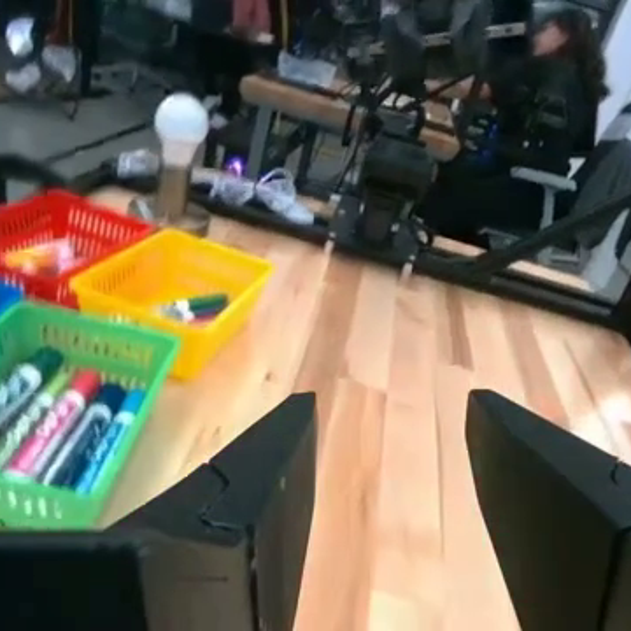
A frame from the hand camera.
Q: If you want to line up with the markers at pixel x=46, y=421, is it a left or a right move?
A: left
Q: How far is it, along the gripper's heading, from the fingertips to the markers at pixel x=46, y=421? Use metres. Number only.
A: 0.202
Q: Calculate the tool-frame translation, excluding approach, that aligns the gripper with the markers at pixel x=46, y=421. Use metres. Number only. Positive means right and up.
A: -0.191, -0.117
